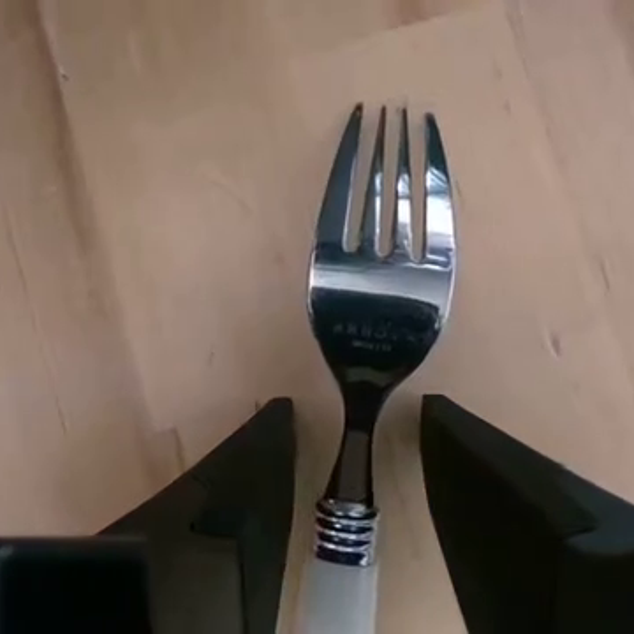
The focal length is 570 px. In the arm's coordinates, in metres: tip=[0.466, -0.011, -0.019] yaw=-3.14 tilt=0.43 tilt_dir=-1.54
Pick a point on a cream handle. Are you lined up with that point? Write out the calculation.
Cream handle: pixel (340, 599)
Spot straight below the gripper: (363, 416)
Gap right in the image ≈ -0.006 m
Gap up in the image ≈ -0.026 m
Image right, in the arm's axes = (cos(yaw), sin(yaw)) = (cos(-3.14), sin(-3.14)) = (-1.000, -0.002)
Image up, in the arm's axes = (-sin(yaw), cos(yaw)) = (0.002, -1.000)
Move = gap right * image right + gap up * image up = -0.006 * (-1.000, -0.002) + (-0.026) * (0.002, -1.000) = (0.006, 0.026) m
Target = tip + move = (0.466, -0.011) + (0.006, 0.026) = (0.472, 0.015) m
Distance to move = sqrt(0.006^2 + 0.026^2) = 0.027 m
Lined up (within 0.02 m)? 0.027 >= 0.02, so no
